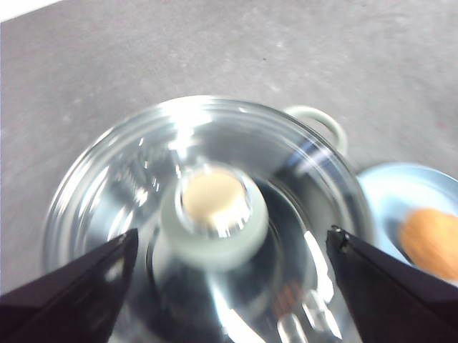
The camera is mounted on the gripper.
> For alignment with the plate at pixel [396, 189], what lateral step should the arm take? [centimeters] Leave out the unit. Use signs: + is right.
+20
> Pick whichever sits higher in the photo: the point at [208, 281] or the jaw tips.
the jaw tips
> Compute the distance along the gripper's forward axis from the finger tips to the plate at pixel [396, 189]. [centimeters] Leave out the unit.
26
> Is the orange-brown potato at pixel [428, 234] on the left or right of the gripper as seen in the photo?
right
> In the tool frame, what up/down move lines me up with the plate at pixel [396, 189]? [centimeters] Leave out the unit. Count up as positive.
-9
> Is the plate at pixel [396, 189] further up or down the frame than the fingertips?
up
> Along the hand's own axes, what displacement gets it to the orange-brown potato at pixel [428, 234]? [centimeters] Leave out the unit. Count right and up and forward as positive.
[+20, -11, +18]
